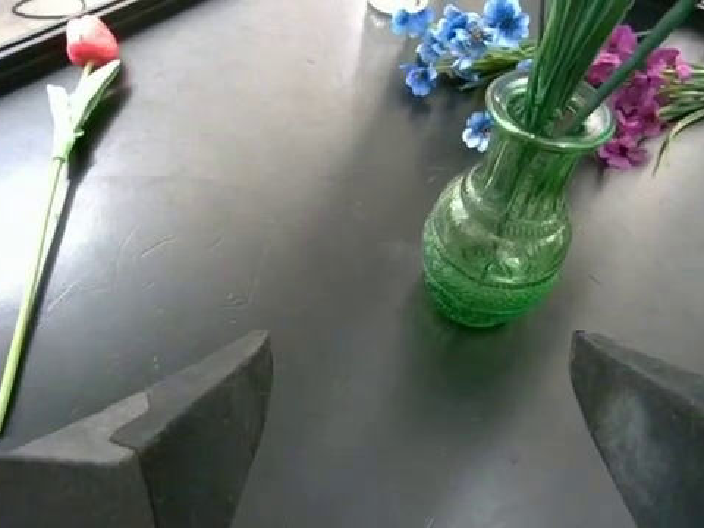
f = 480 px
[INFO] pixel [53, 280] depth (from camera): 28.3cm
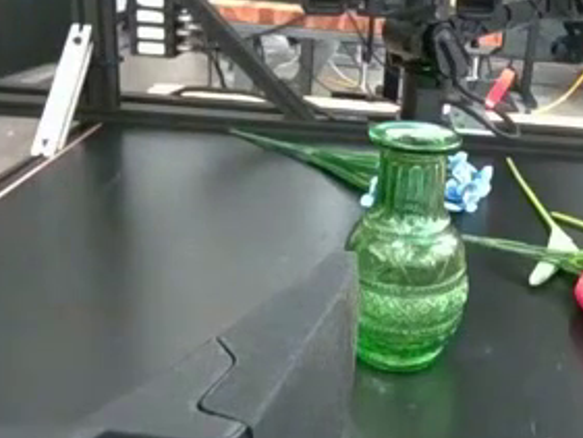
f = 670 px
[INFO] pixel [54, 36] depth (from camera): 421.8cm
